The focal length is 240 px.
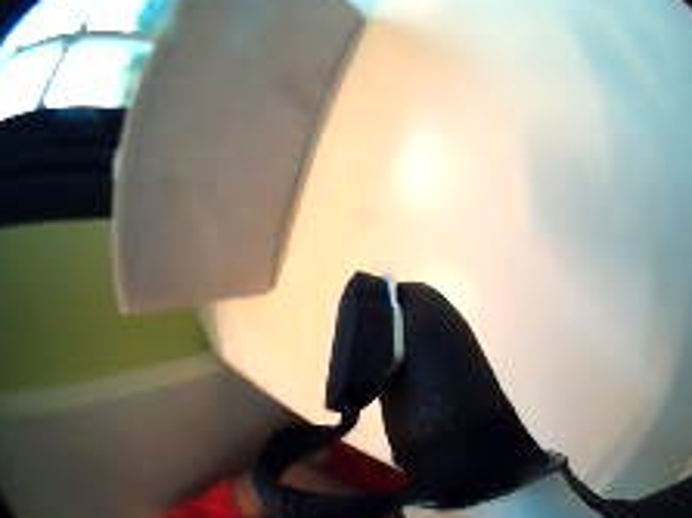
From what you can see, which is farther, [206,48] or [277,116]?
[277,116]

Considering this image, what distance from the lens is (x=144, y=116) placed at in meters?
0.13

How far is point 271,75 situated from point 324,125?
0.08 meters

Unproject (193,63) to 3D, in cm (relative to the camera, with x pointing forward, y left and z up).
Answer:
(13.3, 12.2, 15.7)

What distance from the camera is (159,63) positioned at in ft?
0.38

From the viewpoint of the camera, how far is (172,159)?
0.16 m

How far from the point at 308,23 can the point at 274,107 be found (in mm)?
95

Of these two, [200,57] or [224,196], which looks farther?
[224,196]

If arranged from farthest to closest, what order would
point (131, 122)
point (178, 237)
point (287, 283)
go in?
point (287, 283)
point (178, 237)
point (131, 122)

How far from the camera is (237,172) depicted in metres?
0.20

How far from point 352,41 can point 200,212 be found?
241mm

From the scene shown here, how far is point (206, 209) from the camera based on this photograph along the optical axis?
19.8 cm

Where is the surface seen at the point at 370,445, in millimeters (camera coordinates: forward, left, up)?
(202, -26, -184)

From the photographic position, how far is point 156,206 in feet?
0.55

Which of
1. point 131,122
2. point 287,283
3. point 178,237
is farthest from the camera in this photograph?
point 287,283

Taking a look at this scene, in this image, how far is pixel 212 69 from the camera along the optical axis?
5.67 inches

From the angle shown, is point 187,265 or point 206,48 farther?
point 187,265

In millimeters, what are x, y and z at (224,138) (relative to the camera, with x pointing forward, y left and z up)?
(180, 106, 106)

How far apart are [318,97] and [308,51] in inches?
1.94

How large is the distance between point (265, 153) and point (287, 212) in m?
0.07

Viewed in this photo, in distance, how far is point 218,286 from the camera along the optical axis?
238mm

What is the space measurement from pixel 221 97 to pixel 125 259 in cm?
16.8

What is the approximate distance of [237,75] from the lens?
0.521 ft
